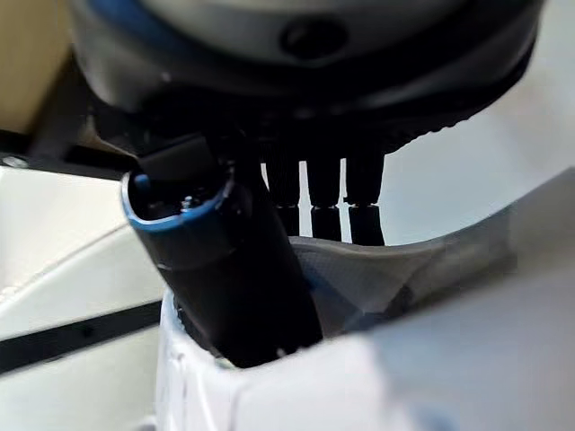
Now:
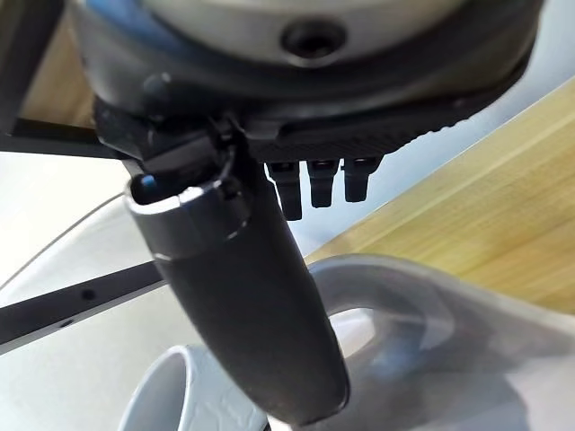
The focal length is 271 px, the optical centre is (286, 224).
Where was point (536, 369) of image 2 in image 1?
out of view
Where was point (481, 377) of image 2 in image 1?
out of view
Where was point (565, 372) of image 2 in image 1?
out of view
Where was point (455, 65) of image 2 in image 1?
on the gripper
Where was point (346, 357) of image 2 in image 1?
out of view
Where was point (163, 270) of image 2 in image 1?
on the gripper
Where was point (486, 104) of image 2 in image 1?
on the gripper
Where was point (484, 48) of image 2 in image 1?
on the gripper
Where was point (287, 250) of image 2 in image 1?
on the gripper
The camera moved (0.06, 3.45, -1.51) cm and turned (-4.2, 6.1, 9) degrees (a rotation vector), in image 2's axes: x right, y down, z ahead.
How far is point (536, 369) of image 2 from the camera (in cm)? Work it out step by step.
In image 1: out of view, so can't triangulate
Estimated depth ≈ 11.4 cm
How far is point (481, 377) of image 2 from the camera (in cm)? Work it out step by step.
In image 1: out of view, so can't triangulate
Estimated depth ≈ 12.6 cm
